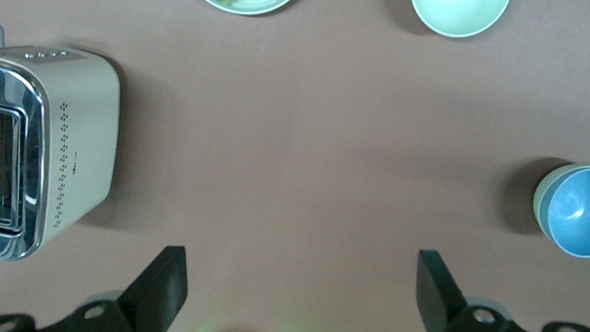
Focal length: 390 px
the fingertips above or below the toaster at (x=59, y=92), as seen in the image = below
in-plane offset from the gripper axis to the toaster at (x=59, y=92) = 30.8 centimetres left and 7.2 centimetres up
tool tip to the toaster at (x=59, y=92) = 43.9 centimetres
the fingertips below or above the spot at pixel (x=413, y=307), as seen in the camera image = above
